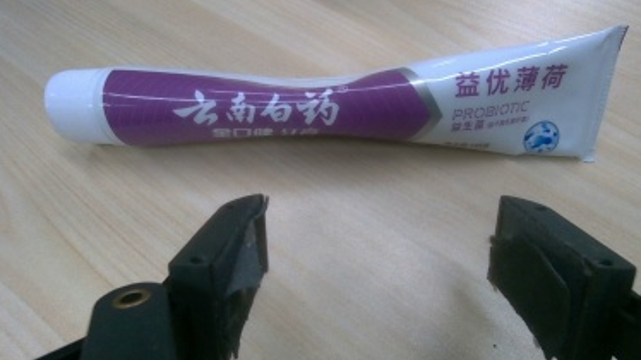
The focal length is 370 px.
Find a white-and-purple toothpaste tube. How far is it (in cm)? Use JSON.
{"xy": [508, 100], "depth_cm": 12.2}
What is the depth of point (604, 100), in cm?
12.8
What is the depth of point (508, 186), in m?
0.137
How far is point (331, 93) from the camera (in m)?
0.119
